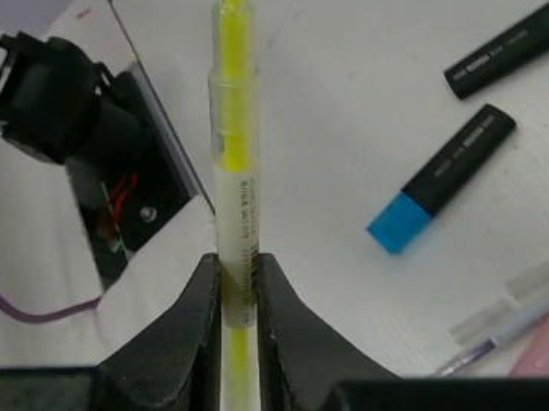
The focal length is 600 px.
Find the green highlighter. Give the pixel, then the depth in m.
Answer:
(539,34), 0.348 m

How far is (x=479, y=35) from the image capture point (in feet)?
1.268

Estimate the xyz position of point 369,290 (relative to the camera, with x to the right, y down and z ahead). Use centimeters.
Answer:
(5.7, 5.1, 36.8)

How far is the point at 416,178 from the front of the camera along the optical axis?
36.0cm

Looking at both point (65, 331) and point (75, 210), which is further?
point (75, 210)

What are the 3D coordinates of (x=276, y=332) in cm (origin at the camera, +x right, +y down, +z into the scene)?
(0.0, 2.0, 9.5)

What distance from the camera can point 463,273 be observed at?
0.339m

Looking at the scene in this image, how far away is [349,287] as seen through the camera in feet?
1.236

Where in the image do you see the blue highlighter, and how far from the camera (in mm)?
(440, 181), 351 mm

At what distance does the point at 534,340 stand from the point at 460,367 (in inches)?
1.61

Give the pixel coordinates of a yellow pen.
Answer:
(232, 112)

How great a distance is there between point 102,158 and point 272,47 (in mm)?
175

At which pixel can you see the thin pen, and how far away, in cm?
[539,307], 30.7 cm

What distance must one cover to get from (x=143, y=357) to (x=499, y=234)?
0.288 metres

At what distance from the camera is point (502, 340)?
12.22 inches

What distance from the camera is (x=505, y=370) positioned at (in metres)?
0.308

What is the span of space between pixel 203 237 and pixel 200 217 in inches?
0.69

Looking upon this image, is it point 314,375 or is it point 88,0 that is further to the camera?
point 88,0

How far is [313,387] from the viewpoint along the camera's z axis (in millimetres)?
73

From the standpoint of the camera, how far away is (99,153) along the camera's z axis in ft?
1.661

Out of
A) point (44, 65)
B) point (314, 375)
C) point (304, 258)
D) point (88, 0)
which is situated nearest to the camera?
point (314, 375)
